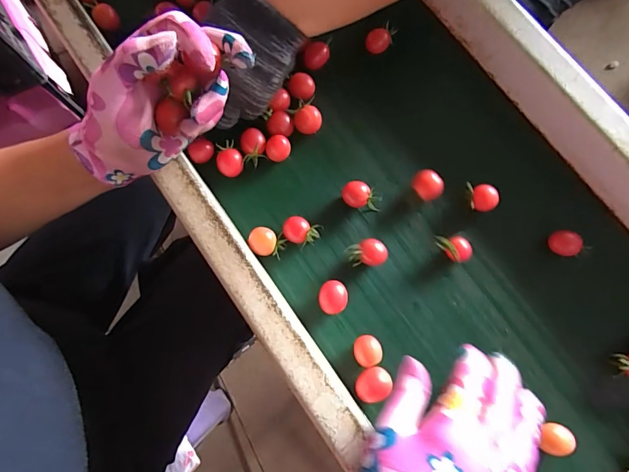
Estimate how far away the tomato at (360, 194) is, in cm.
37.4
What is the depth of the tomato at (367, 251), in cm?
36.2
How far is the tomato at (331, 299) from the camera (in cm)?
35.5
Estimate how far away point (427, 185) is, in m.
0.360
